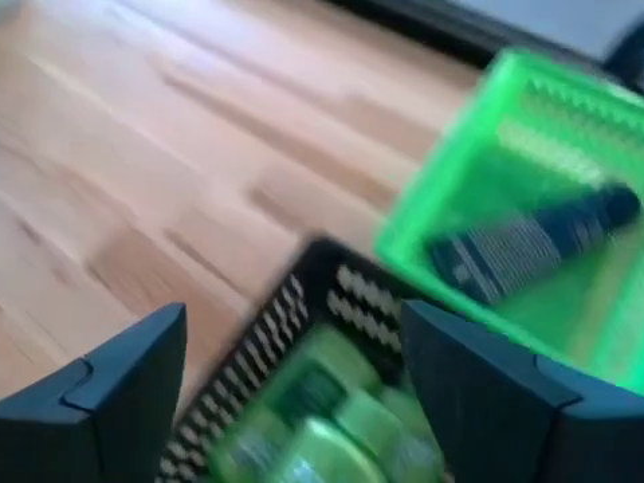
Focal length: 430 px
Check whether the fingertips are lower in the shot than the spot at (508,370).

No.

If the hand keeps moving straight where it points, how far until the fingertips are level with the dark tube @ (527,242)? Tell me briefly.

About 10.7 centimeters.

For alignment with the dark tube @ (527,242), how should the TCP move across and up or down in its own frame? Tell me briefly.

Move 12.4 centimeters to the right and 2.1 centimeters down.

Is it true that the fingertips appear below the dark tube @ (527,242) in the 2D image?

Yes.

